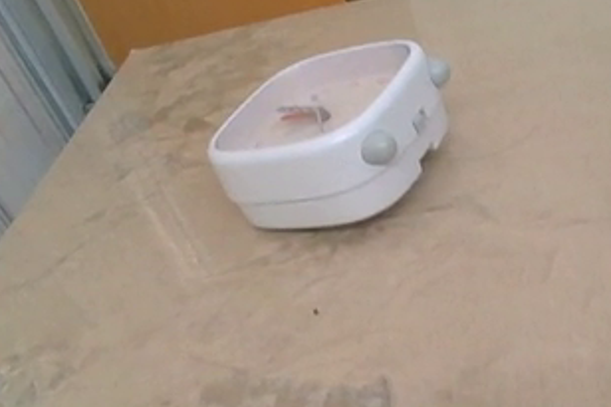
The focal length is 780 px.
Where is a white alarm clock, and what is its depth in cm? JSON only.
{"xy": [324, 147], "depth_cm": 29.8}
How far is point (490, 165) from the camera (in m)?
0.339
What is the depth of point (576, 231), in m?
0.293
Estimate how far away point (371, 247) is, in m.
0.319
